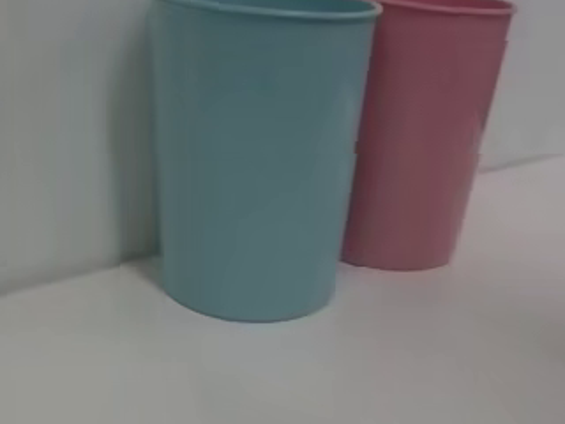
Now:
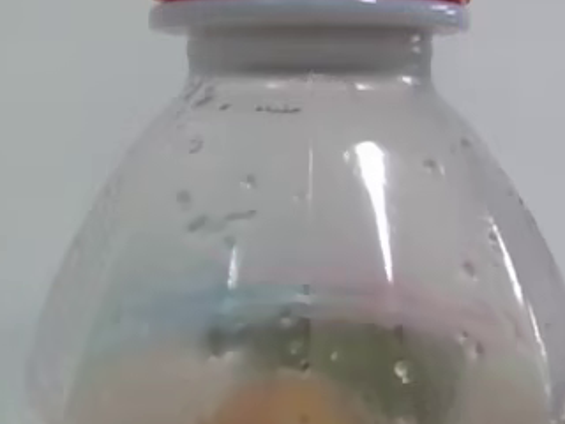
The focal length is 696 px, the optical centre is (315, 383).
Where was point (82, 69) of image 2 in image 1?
out of view
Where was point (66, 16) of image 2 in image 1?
out of view
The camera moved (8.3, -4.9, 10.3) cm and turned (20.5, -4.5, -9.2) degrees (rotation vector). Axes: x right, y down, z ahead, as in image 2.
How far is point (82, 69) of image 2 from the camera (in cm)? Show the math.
In image 1: out of view, so can't triangulate
Depth by eye ≈ 42.8 cm
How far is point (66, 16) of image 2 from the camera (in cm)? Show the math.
In image 1: out of view, so can't triangulate
Depth by eye ≈ 41.4 cm
